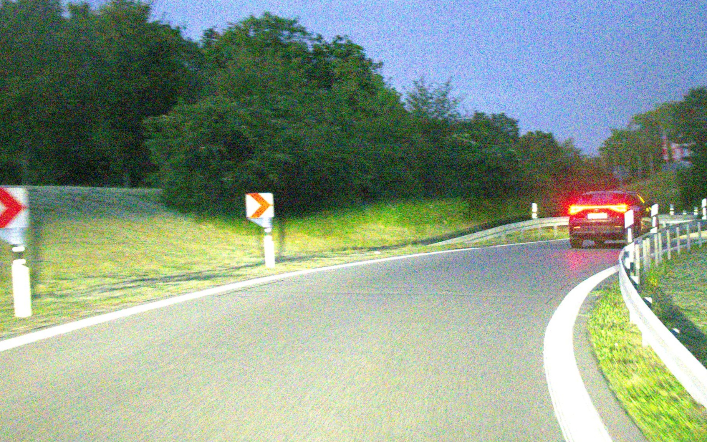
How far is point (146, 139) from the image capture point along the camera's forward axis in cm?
4651

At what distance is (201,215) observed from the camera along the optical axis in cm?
3604

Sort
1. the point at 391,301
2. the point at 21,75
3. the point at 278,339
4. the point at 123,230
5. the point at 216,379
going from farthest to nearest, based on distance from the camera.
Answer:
the point at 21,75 > the point at 123,230 > the point at 391,301 > the point at 278,339 > the point at 216,379

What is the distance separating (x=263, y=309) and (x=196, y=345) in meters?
4.59

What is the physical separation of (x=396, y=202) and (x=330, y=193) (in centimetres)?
818

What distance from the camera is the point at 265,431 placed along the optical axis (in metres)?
8.75

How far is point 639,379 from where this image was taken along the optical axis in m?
11.7

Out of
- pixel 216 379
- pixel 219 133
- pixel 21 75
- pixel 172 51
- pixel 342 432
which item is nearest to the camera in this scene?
pixel 342 432

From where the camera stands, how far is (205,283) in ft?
80.8

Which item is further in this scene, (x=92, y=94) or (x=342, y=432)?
(x=92, y=94)

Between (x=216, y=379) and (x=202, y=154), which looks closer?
(x=216, y=379)

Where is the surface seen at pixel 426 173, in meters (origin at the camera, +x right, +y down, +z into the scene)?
(3.08, -2.00, 55.43)

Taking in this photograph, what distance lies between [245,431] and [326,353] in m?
4.44

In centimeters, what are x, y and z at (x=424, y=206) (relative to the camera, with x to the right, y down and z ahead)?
(261, -55, 4813)

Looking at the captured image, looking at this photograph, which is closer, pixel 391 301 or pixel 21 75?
pixel 391 301

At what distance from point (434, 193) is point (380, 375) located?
3639 cm

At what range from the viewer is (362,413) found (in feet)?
31.5

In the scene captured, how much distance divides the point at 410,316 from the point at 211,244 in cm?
1635

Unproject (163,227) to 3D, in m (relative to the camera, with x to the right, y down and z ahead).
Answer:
(-4.80, 0.16, 33.23)

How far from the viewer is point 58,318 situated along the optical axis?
54.4 feet

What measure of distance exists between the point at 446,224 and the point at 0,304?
108 ft

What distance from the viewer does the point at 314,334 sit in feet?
49.0

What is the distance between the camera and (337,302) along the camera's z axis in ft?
63.5
